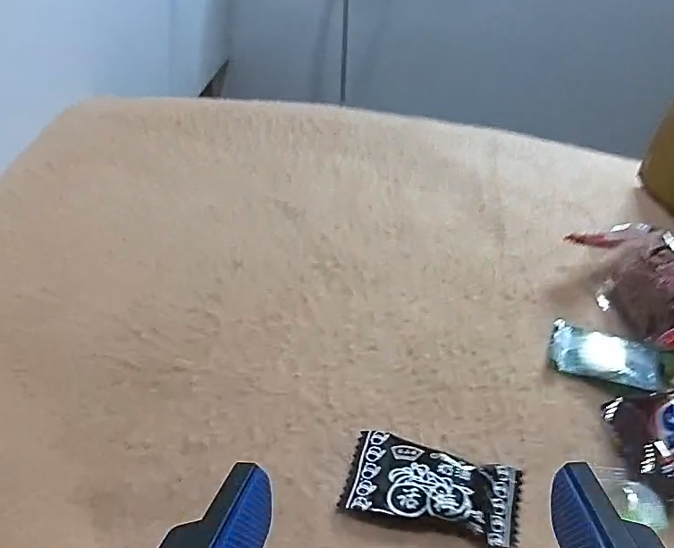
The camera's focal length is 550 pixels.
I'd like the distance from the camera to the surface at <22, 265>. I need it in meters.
0.204 m from the camera.
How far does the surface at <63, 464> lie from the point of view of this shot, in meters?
The surface at <63, 464> sits about 0.144 m away.
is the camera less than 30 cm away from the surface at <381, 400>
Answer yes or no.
Yes.
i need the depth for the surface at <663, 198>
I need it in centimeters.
The depth is 26.9 cm.
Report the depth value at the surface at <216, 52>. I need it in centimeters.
The camera is 63.6 cm from the surface at <216, 52>.
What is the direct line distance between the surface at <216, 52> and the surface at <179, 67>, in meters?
Estimated: 0.130 m.
